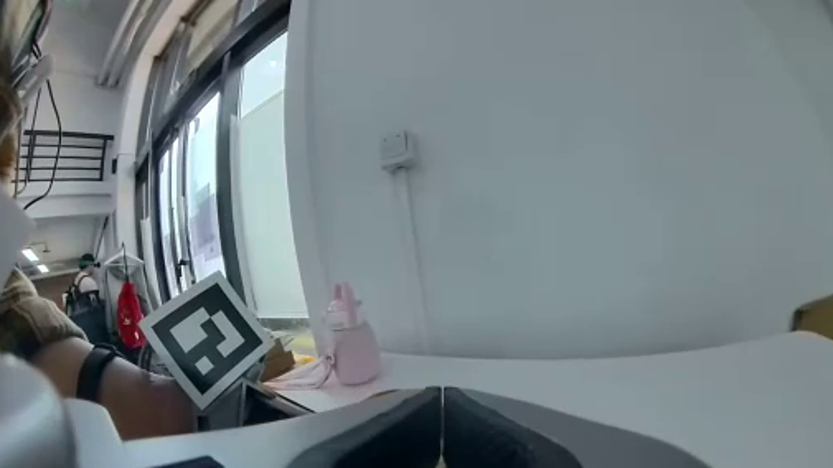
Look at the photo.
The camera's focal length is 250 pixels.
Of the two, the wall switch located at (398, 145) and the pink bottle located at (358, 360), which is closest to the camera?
That's the pink bottle.
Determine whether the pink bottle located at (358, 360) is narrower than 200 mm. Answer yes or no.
Yes.
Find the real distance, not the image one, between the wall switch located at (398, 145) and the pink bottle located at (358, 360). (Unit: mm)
Just about 479 mm.
